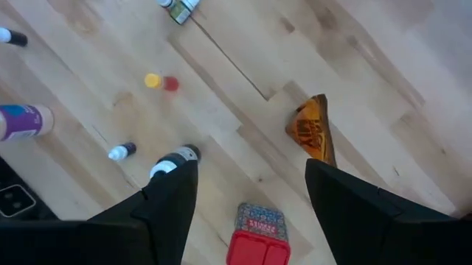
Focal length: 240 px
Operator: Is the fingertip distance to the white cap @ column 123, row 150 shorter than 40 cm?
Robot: yes
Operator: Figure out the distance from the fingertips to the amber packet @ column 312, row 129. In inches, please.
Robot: 6 in
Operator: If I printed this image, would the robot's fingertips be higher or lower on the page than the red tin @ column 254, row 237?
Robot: higher
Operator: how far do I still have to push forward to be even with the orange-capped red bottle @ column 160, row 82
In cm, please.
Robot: 18 cm
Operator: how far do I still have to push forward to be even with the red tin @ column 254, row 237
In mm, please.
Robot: 105 mm
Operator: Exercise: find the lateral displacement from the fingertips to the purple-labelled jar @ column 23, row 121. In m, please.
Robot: left: 0.29 m
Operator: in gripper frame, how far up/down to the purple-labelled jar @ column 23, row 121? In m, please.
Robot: down: 0.04 m
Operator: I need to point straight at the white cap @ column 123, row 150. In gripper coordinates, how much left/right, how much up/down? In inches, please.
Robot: left: 6 in, then down: 3 in
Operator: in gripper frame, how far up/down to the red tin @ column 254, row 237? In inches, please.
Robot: down: 6 in
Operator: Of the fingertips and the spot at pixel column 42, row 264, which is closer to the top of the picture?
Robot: the fingertips
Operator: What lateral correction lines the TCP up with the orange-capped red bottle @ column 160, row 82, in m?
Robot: left: 0.10 m
